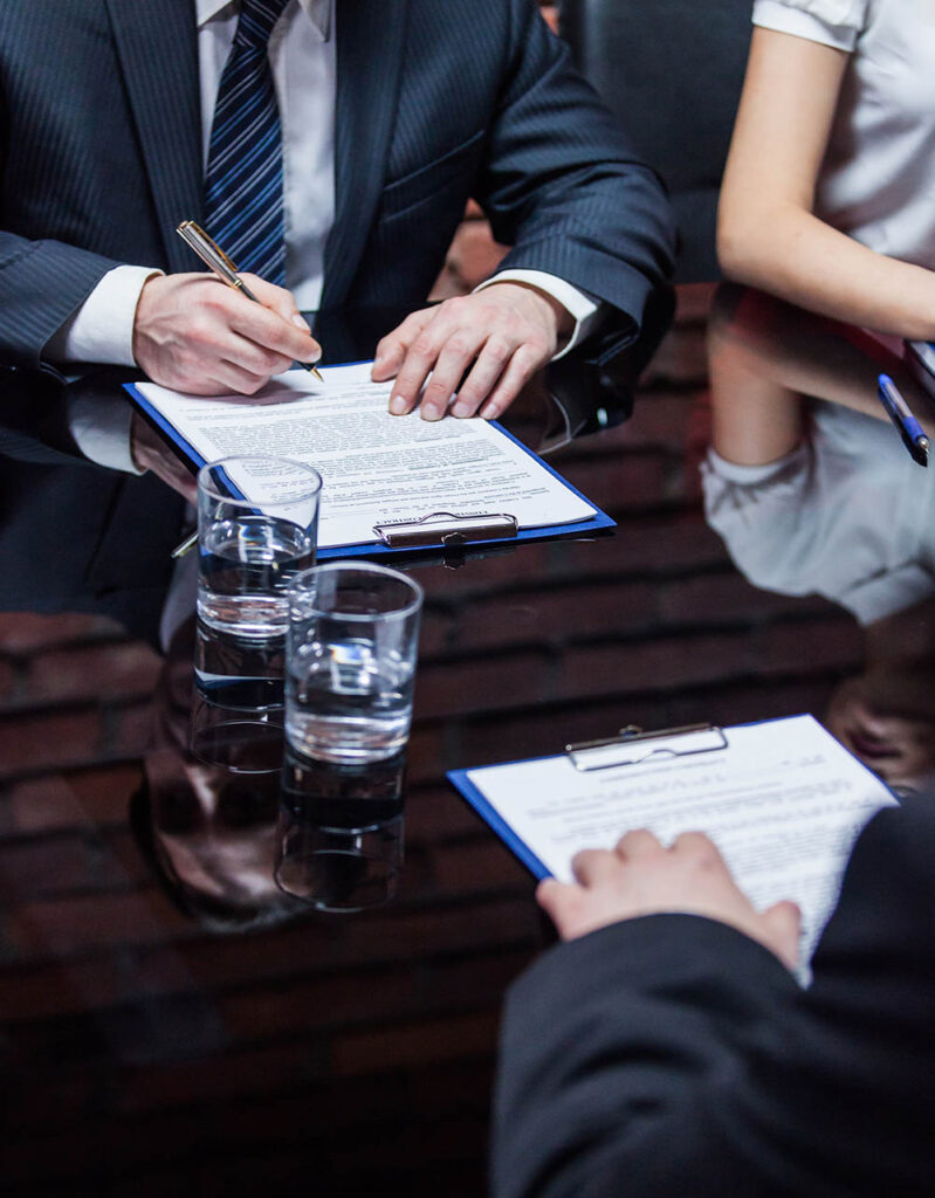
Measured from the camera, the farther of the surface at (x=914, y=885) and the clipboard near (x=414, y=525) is the clipboard near (x=414, y=525).
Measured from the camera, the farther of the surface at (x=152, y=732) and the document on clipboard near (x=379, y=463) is the document on clipboard near (x=379, y=463).
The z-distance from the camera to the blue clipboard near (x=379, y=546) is 1.47 metres.
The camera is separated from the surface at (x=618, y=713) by 1.33 metres.
